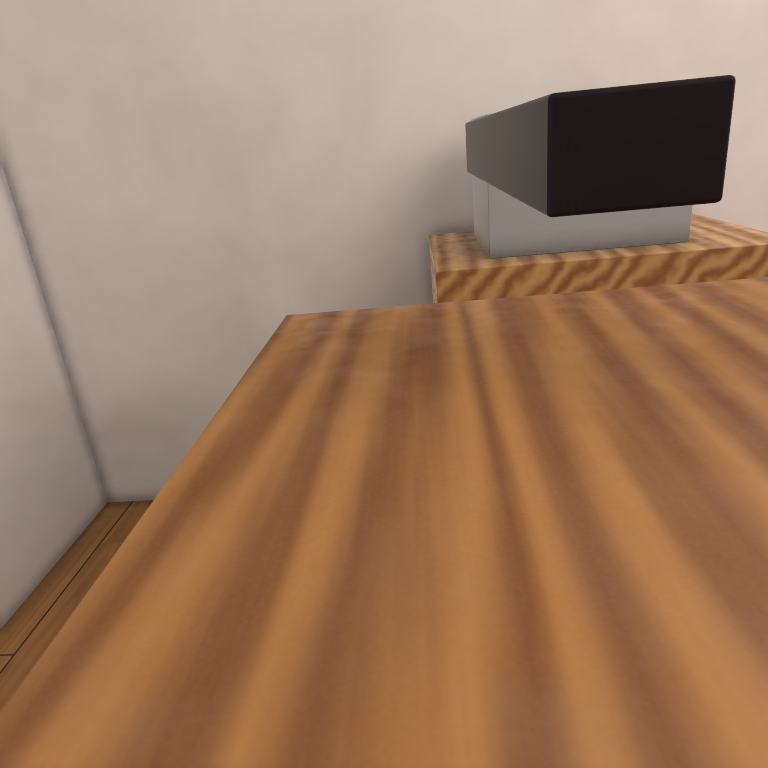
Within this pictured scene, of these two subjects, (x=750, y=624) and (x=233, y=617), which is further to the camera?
(x=233, y=617)

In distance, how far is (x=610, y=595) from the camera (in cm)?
18.3

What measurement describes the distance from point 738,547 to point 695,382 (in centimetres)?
14.5

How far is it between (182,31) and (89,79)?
9.55 inches

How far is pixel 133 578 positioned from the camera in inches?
8.33

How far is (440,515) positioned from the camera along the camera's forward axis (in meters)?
0.230

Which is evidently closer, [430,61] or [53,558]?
[430,61]

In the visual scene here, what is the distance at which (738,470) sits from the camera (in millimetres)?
240

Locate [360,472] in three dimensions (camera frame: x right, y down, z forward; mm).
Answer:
(-10, 40, 266)

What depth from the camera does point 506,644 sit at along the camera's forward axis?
0.169 meters

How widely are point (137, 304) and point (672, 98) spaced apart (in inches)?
60.21

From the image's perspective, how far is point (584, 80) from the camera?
1.297 metres

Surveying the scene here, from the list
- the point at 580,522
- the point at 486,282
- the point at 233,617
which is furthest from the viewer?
the point at 486,282

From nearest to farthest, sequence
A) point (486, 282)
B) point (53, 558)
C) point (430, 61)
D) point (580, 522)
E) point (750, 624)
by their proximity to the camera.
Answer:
point (750, 624), point (580, 522), point (486, 282), point (430, 61), point (53, 558)

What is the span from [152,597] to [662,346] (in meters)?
0.324

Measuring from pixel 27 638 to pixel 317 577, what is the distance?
139.0cm

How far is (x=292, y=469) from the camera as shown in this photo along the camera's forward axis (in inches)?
10.78

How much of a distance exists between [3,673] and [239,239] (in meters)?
1.054

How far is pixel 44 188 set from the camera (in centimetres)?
143.3

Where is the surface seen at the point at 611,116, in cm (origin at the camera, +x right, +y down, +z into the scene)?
(7.5, -8.8, 19.7)

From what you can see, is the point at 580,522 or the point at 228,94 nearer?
the point at 580,522

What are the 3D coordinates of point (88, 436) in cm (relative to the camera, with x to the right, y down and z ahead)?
(-83.8, 14.9, 168.7)

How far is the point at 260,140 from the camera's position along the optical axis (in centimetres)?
137.2
